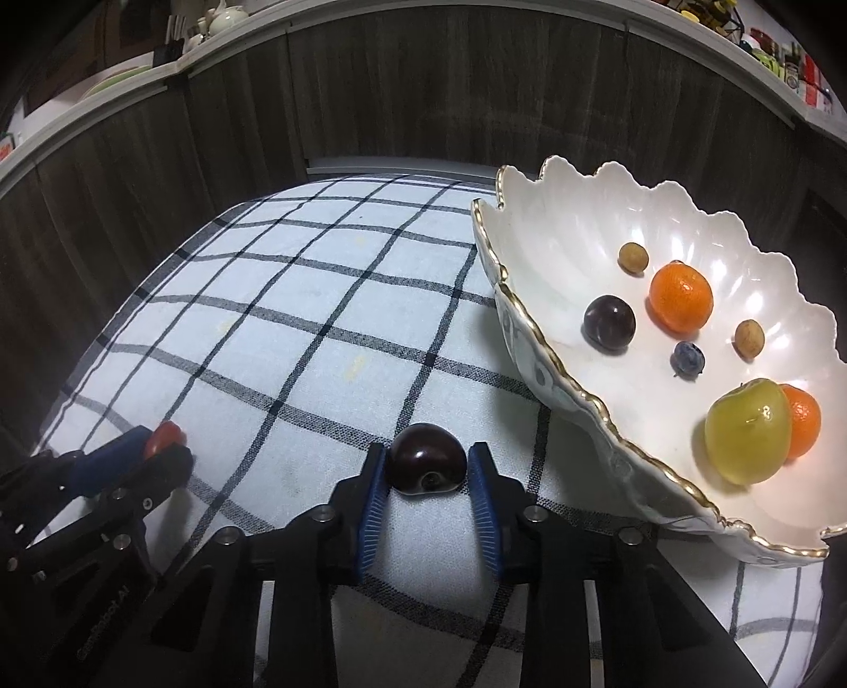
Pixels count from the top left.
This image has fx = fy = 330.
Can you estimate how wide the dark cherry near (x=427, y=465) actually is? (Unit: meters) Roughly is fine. about 0.03 m
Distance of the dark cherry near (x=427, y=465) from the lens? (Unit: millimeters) about 108 mm
